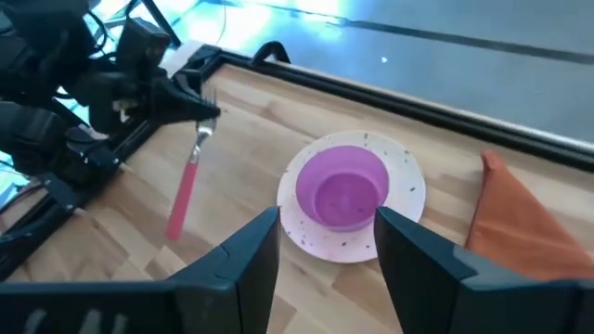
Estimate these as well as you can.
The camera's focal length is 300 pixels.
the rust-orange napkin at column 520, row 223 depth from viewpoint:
34.1 centimetres
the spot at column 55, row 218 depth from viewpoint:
56.6 centimetres
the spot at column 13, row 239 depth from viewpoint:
52.4 centimetres
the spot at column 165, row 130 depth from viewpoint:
65.8 centimetres
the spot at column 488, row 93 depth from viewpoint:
161.0 centimetres
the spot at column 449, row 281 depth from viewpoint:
6.1 centimetres
